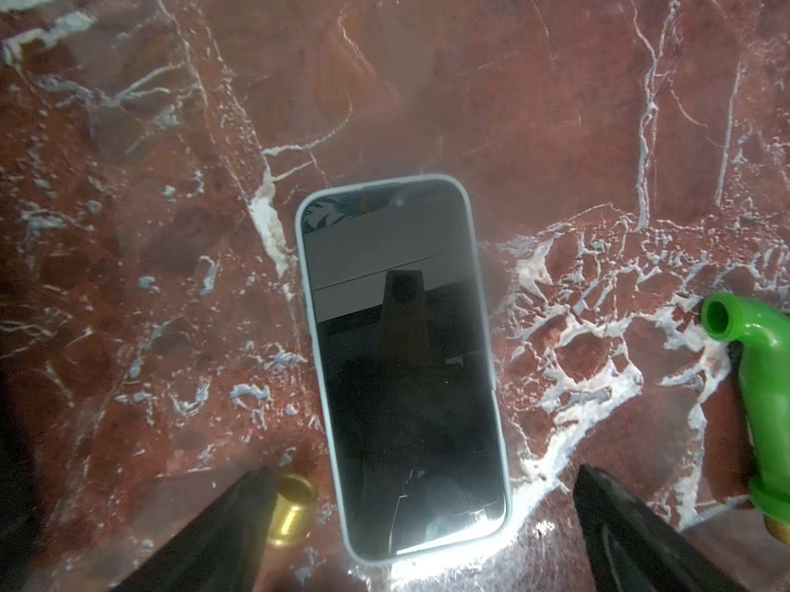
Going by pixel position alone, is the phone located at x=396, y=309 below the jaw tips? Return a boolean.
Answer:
false
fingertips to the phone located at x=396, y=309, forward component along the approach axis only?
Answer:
about 0.062 m
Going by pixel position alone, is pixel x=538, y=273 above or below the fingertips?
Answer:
above
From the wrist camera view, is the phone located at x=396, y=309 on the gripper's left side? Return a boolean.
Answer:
true
